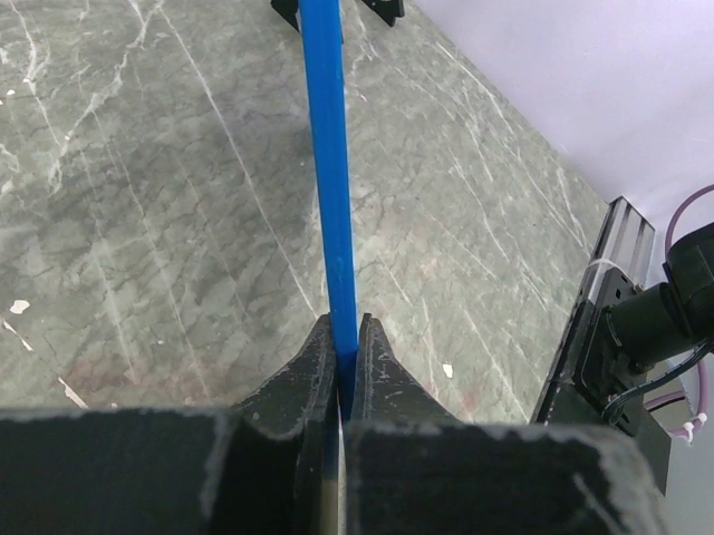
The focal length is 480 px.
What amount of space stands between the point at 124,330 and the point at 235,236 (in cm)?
8.7

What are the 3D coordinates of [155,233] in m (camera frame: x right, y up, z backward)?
(-0.110, 0.019, -0.269)

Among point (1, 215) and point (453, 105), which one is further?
point (453, 105)

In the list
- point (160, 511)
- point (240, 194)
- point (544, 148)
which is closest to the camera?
point (160, 511)

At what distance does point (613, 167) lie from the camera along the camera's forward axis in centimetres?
64.1

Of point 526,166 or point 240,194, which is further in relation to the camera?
point 526,166

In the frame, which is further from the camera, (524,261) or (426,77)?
(426,77)

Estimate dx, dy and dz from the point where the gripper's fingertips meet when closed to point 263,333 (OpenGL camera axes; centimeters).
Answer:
(-5.2, -1.9, -12.1)

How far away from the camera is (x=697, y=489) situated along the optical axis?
0.403 metres

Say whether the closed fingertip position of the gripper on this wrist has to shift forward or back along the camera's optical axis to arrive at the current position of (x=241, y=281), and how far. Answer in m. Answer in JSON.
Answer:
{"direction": "forward", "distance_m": 0.132}

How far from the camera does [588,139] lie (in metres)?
0.638

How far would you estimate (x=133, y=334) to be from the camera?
23.5 centimetres

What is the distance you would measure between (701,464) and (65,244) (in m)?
0.532

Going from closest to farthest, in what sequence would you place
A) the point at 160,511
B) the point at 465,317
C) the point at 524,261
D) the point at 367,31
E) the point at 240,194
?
the point at 160,511 → the point at 240,194 → the point at 465,317 → the point at 524,261 → the point at 367,31

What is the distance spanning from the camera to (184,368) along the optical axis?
23.9 cm

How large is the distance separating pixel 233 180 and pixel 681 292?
35.5cm

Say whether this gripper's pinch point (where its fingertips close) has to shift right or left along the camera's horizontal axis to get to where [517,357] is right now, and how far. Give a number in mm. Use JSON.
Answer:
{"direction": "right", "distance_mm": 126}

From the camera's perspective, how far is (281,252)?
0.307 metres

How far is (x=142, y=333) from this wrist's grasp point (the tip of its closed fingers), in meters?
0.137

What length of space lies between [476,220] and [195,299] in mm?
274

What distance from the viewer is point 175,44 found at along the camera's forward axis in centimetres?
35.6

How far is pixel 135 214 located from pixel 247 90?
151 millimetres

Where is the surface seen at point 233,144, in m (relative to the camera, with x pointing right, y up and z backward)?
(-0.084, 0.084, -0.333)

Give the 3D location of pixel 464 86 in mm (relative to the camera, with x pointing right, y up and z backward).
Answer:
(131, 220, -580)

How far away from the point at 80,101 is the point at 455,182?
30.7cm

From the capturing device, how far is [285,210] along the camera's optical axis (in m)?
0.328

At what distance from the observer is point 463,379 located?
1.085 ft
